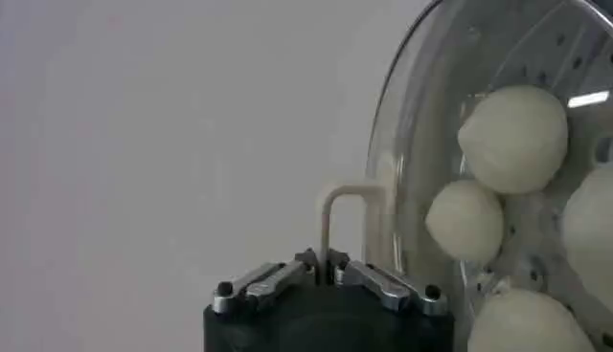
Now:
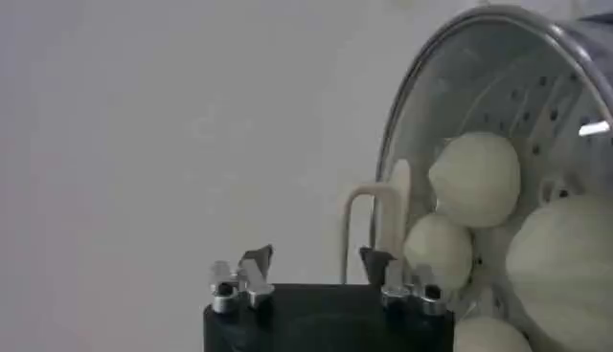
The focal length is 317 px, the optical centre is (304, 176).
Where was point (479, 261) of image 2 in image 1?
[512, 230]
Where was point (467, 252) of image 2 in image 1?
[499, 220]
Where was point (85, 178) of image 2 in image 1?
[90, 154]
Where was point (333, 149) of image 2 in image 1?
[346, 117]
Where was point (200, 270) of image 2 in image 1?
[212, 245]
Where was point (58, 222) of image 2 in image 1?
[66, 199]
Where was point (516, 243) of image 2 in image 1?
[576, 207]
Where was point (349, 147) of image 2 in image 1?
[363, 115]
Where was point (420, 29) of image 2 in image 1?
out of view
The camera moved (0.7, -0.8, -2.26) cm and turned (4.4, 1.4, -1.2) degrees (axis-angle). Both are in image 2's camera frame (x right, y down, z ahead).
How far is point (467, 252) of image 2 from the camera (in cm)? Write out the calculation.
Same point in image 1: (499, 220)
Lens distortion: small
Without the rotation = (499, 220) rotated by (-4.4, -1.4, 1.2) degrees = (490, 248)
Shift in x = 490 - 467 = 23 px
Pixels from centre = 490 - 304 = 186 px
Depth = (focal length * move right - pixels from centre * move ahead) / shift = (317 * 0.7 - 186 * (-2.26)) / 23 = (221.9 - (-420.36)) / 23 = 642.26 / 23 = 27.9 cm
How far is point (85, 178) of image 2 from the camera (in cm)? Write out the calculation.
Same point in image 1: (90, 154)
Lens distortion: small
Without the rotation = (90, 154) rotated by (-4.4, -1.4, 1.2) degrees = (79, 174)
Shift in x = 79 - 85 = -6 px, too small to triangulate
Estimated depth ~ 50.9 cm
